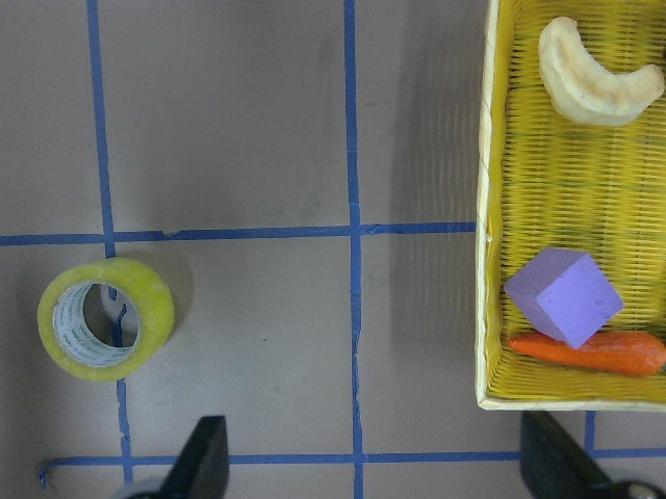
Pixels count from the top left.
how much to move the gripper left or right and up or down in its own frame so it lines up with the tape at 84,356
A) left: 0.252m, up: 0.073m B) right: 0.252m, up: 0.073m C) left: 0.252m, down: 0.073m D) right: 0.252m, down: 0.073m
C
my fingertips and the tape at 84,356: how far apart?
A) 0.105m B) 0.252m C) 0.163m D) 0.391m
D
